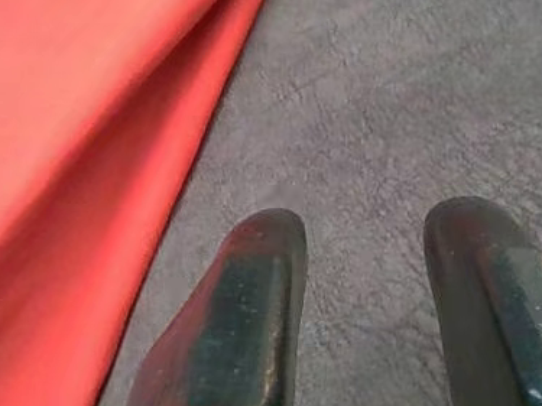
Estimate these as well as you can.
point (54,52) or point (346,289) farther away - Point (54,52).
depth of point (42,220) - 0.19 m.
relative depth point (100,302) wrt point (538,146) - 0.04 m.
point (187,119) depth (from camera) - 0.21 m.
